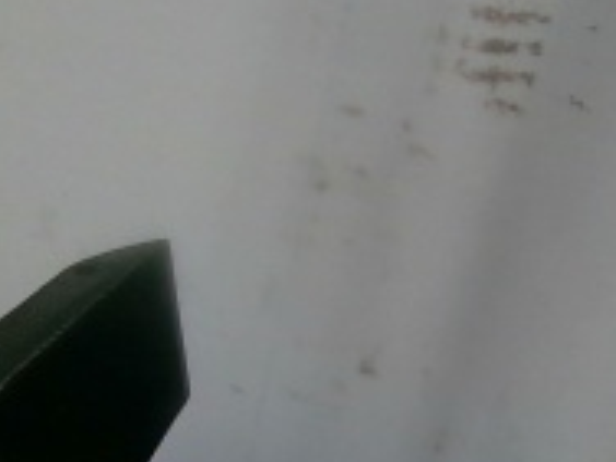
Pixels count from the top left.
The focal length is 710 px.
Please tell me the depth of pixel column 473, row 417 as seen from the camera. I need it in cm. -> About 27.3 cm.
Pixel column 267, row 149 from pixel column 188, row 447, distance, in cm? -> About 13.3 cm.
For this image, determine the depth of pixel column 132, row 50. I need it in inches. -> About 12.2 in.
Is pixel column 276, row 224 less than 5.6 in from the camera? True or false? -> False.
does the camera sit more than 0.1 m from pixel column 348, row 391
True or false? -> True.
